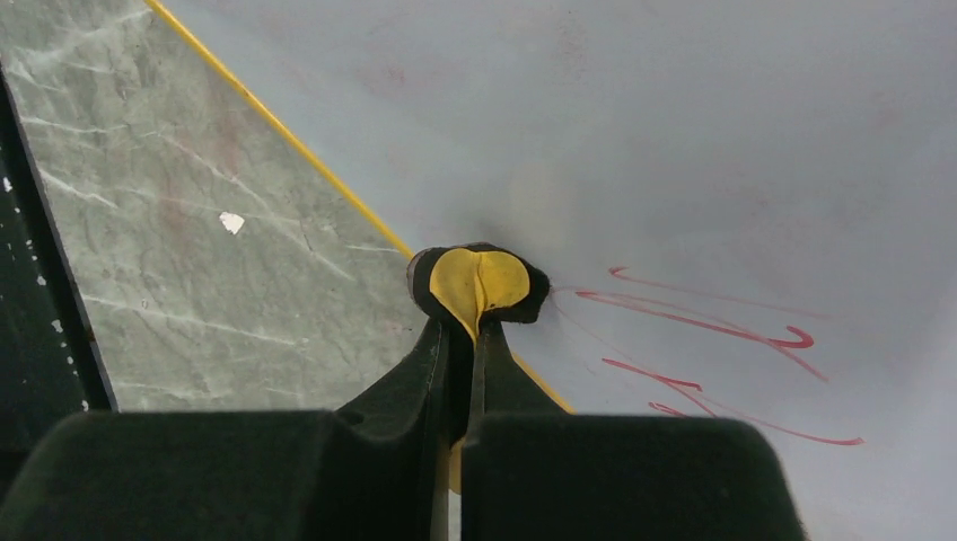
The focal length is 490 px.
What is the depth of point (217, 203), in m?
0.203
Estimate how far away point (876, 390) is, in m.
0.230
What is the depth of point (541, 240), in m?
0.211
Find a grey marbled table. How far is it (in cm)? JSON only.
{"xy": [170, 247], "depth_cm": 20.6}
